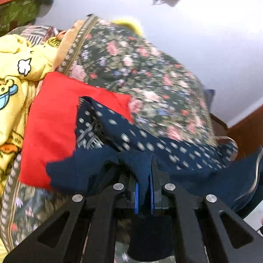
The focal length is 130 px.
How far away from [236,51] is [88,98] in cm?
158.3

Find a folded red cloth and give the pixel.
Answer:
(57,122)

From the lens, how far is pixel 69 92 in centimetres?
25.6

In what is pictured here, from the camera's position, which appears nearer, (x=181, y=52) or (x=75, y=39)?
(x=75, y=39)

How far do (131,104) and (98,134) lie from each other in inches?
6.72

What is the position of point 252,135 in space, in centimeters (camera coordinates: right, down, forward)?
(179.3, 8.1, 137.9)

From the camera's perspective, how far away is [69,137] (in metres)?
0.228

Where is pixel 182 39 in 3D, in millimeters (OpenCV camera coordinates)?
(460, -867, 958)

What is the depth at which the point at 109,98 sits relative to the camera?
0.303 meters

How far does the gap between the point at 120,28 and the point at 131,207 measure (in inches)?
21.45

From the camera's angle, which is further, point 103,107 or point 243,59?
point 243,59

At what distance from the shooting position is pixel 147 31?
945mm

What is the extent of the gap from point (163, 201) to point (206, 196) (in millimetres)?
26

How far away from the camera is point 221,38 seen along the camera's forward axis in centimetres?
83.5

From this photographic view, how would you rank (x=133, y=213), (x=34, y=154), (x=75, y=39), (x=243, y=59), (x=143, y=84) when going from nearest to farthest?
(x=133, y=213) → (x=34, y=154) → (x=75, y=39) → (x=143, y=84) → (x=243, y=59)

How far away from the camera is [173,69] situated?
1.677 feet

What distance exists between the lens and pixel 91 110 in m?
0.236

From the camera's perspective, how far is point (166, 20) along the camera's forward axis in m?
0.829
